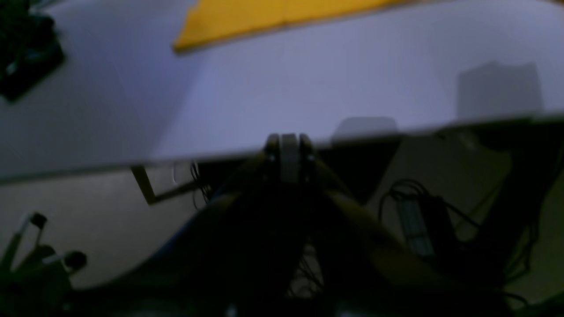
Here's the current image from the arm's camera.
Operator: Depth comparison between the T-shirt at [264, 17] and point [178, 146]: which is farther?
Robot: the T-shirt at [264, 17]
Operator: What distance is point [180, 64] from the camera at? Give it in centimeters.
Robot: 26.7 cm
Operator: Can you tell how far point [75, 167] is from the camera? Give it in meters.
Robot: 0.211 m
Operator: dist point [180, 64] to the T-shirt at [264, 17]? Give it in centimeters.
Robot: 11.0 cm
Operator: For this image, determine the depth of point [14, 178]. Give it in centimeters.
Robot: 22.7 cm
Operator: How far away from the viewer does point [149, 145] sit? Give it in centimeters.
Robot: 20.7 cm
